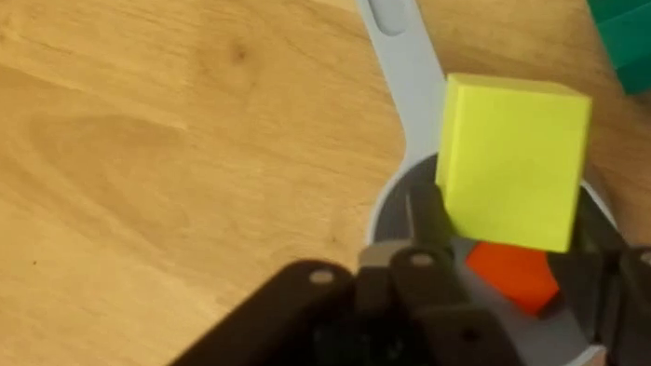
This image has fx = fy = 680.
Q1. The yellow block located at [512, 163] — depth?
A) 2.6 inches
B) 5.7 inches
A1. B)

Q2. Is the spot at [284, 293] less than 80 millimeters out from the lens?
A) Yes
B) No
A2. B)

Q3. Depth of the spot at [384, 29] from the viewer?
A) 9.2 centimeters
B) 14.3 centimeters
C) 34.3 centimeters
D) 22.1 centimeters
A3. D)

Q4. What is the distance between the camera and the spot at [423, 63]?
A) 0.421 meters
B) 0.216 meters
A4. B)

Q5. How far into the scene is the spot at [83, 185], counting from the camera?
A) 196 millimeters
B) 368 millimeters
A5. B)

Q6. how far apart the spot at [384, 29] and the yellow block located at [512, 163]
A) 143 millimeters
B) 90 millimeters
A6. B)

